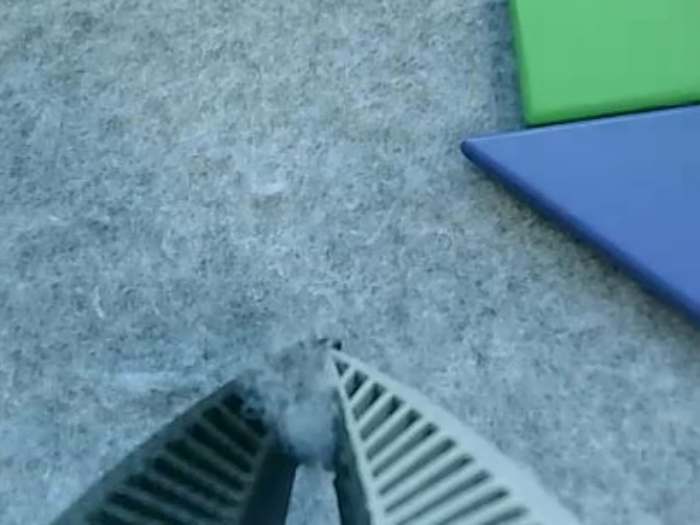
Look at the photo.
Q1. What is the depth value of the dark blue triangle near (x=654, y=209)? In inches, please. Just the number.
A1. 5.2

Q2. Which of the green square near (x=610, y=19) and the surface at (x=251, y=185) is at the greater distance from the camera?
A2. surface at (x=251, y=185)

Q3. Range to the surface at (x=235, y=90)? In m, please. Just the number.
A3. 0.167

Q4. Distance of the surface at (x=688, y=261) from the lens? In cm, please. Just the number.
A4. 12.9

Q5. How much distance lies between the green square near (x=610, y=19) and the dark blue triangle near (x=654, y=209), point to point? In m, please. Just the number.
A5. 0.035

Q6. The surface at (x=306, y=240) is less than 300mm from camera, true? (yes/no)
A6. Yes.

